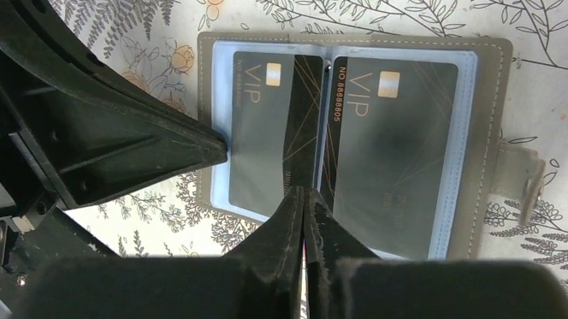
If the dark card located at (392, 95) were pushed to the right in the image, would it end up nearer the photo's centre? no
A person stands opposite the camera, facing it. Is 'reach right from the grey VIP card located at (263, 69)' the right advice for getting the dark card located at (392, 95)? no
